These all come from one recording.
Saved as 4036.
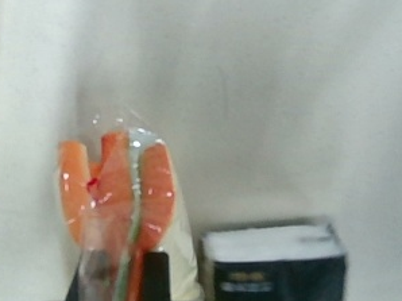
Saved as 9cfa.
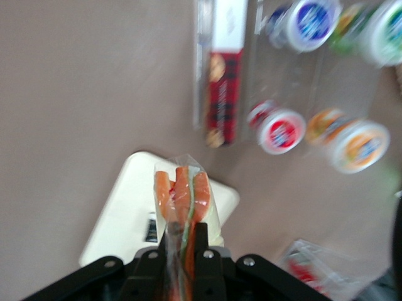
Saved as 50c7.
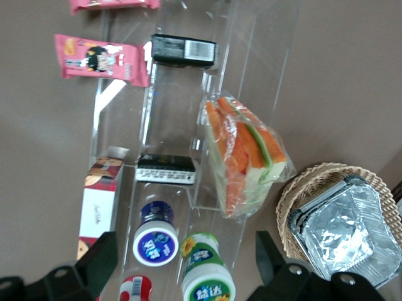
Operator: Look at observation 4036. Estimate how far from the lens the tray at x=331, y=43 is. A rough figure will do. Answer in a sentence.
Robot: The image puts the tray at x=331, y=43 at a depth of 0.20 metres.
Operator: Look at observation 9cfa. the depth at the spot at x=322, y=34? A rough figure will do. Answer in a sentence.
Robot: The distance between the lens and the spot at x=322, y=34 is 0.28 metres.
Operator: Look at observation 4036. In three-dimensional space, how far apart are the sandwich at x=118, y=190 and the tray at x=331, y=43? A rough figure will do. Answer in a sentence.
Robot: As the crow flies, the sandwich at x=118, y=190 to the tray at x=331, y=43 is 0.10 metres.
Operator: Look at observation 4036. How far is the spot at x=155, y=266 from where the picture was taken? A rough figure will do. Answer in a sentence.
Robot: The estimated depth of the spot at x=155, y=266 from the camera is 0.14 metres.
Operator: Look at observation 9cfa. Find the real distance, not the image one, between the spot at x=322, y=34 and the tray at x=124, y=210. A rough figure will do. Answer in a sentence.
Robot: Between the spot at x=322, y=34 and the tray at x=124, y=210, the distance is 0.50 metres.
